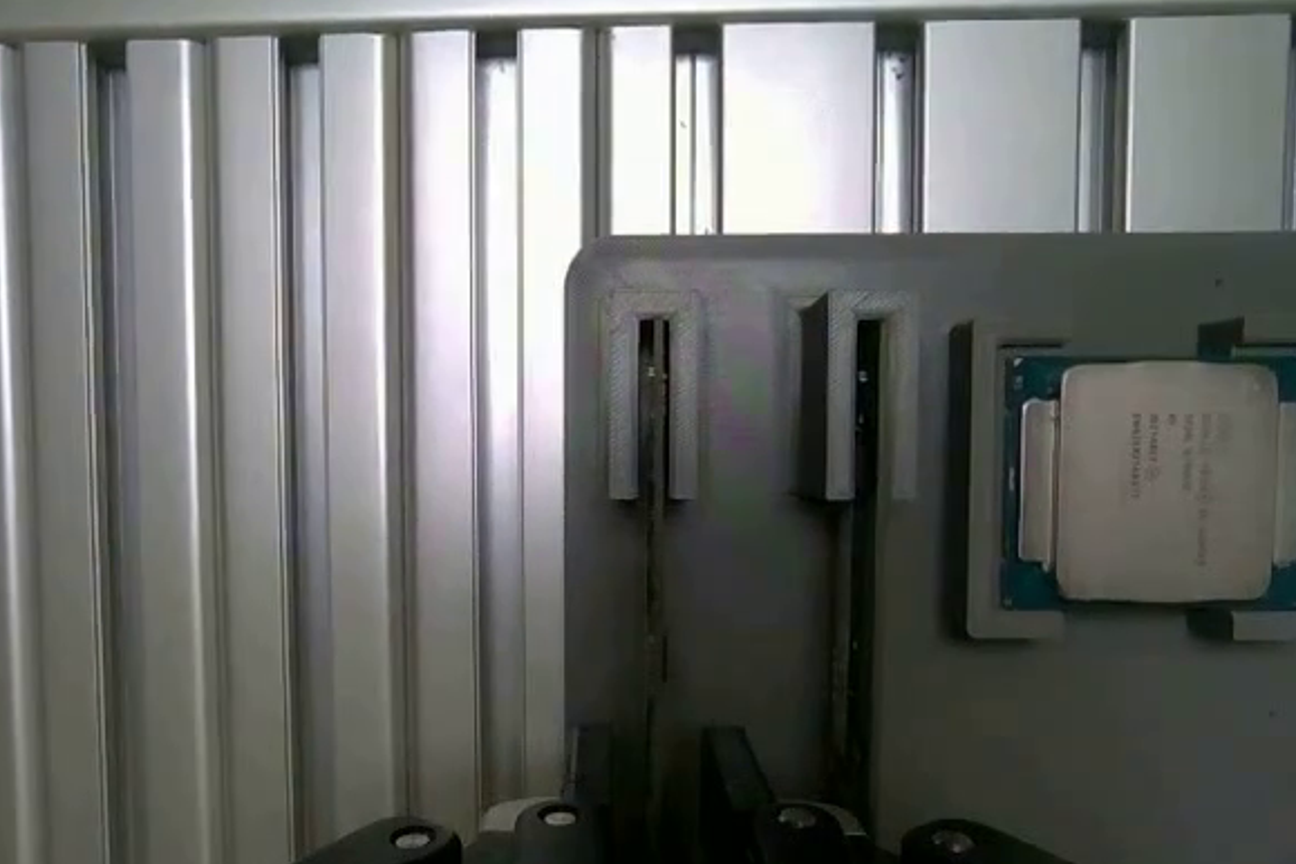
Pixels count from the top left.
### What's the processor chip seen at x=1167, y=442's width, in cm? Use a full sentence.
To fit around the processor chip seen at x=1167, y=442, the fingers should spread 3.8 centimeters.

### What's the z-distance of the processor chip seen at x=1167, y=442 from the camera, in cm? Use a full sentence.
The estimated depth of the processor chip seen at x=1167, y=442 from the camera is 15.2 centimeters.

